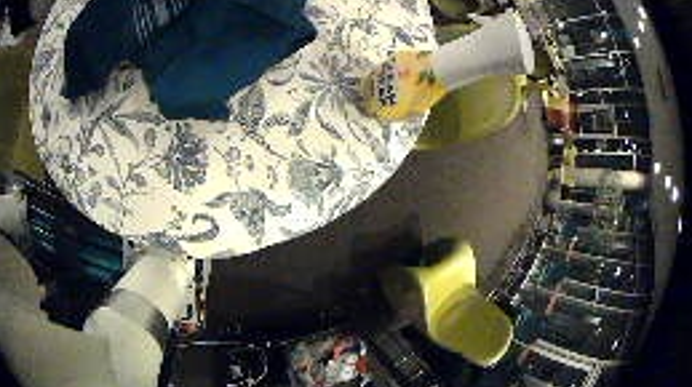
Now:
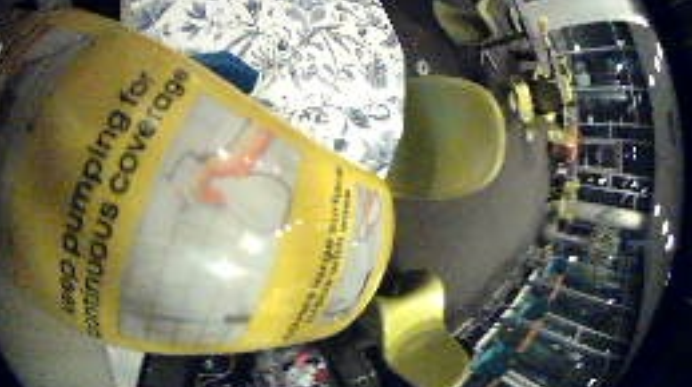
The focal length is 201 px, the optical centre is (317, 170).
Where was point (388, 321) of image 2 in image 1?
[427, 292]
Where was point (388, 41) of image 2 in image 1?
out of view
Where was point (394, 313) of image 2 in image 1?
[431, 283]
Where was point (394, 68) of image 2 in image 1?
[420, 1]
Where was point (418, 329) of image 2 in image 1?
[456, 296]
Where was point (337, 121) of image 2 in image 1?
[386, 34]
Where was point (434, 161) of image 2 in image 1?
[458, 105]
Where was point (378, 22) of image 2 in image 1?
out of view
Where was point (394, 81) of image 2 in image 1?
[423, 11]
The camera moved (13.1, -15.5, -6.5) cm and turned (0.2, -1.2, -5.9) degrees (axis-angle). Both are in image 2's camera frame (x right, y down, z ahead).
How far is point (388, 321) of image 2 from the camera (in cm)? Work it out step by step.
Match in image 1: (427, 292)
Lens distortion: too large to triangulate
Depth by eye ≈ 94.2 cm
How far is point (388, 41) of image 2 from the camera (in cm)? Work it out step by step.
Match in image 1: out of view, so can't triangulate
Depth by eye ≈ 43.9 cm
